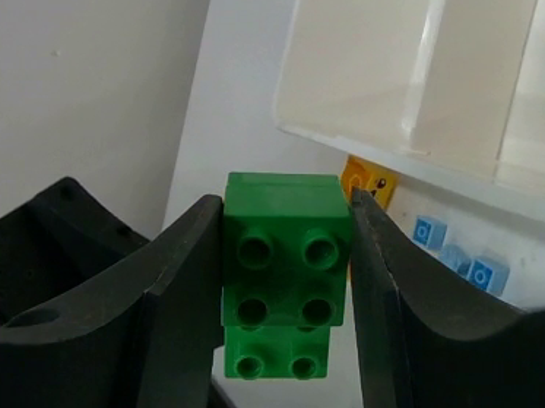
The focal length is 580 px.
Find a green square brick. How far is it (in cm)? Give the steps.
Pixel: (287, 230)
Opposite edges: (284, 325), (288, 174)
Span in the image = √((288 − 284)² + (325 − 174)²) = 151 px
True span ≈ 3.9 cm
Depth = focal length × true span / span in the image = 580 × 3.9 / 151 = 15.0 cm
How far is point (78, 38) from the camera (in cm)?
75.6
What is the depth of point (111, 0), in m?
0.771
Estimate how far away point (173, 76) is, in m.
0.829
